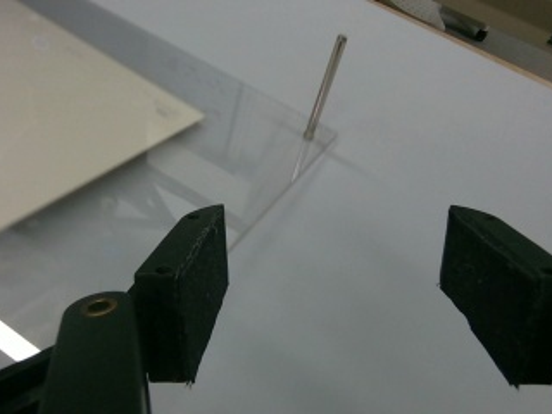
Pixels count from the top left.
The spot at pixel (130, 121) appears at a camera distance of 237 millimeters.
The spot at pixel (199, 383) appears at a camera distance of 152 millimeters.
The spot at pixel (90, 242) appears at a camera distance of 183 millimeters.
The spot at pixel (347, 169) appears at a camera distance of 239 millimeters.
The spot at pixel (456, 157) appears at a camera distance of 265 millimeters.
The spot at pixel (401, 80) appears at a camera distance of 318 millimeters.
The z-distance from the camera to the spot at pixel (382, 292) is 188 millimeters.
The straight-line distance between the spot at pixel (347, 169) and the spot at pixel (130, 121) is 138 millimeters.
